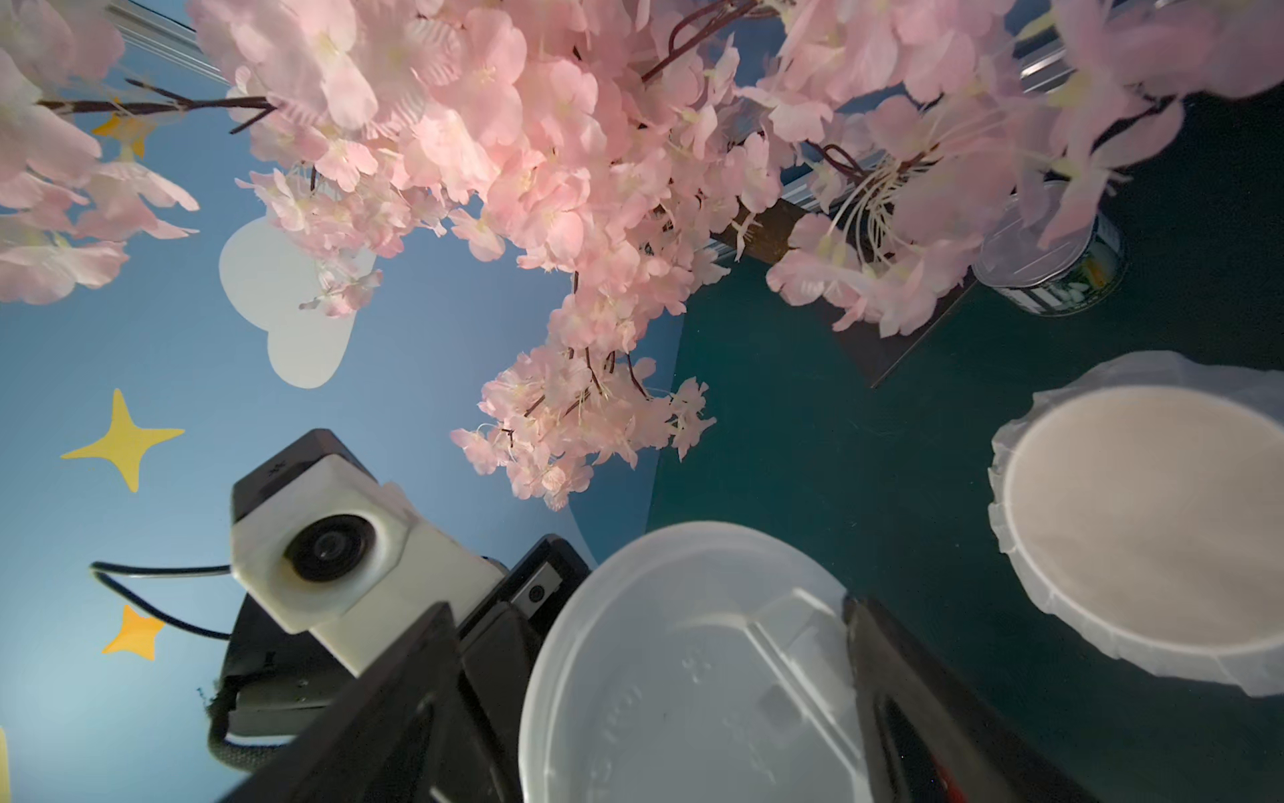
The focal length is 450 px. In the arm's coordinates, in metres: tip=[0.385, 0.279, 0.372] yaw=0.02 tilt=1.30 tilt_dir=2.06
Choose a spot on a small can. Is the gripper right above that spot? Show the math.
Small can: pixel (1056, 265)
Where the gripper would land: (1197, 682)
Gap right in the picture ≈ 0.052 m, after correcting for the viewing angle (in raw pixels, the point is left of the landing spot)
Gap up in the picture ≈ 0.222 m
Picture right, in the arm's axes = (cos(yaw), sin(yaw)) = (cos(0.02), sin(0.02)) = (1.000, 0.020)
Picture up, in the arm's axes = (-sin(yaw), cos(yaw)) = (-0.020, 1.000)
Move = gap right × picture right + gap up × picture up = 0.052 × (1.000, 0.020) + 0.222 × (-0.020, 1.000) = (0.048, 0.223) m
Target = tip + move = (0.385, 0.279) + (0.048, 0.223) = (0.433, 0.502) m
Length of the move = √(0.048² + 0.223²) = 0.228 m
Lined up (within 0.02 m)? 0.228 ≥ 0.02, so no
